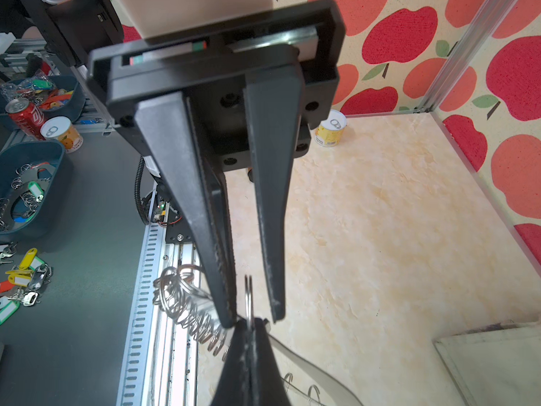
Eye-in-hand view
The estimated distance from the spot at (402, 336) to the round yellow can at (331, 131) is 46 centimeters.
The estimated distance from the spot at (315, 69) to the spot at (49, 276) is 64 centimeters.
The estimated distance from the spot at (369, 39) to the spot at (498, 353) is 67 centimeters.
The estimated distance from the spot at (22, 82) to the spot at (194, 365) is 93 centimeters.
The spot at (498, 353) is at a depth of 42 centimeters.
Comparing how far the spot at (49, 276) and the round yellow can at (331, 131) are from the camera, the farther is the round yellow can at (331, 131).
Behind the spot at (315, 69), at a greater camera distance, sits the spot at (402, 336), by 37 centimeters.
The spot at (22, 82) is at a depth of 68 centimeters.
